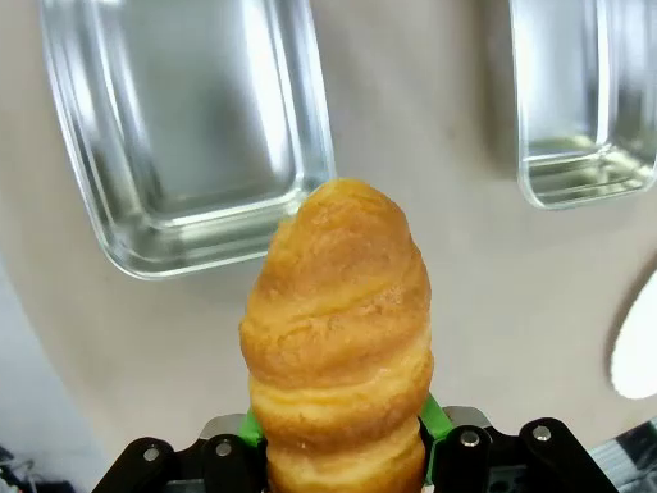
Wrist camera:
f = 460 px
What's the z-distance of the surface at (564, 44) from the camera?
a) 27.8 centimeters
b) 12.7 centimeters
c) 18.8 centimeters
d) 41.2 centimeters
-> a)
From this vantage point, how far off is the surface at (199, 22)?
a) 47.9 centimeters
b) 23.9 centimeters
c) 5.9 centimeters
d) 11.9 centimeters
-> b)
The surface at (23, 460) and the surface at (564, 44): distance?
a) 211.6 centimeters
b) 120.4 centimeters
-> a)
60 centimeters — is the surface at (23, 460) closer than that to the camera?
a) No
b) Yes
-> a)
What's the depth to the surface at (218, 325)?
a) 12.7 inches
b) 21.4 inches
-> a)
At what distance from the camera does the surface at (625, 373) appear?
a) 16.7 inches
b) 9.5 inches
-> a)
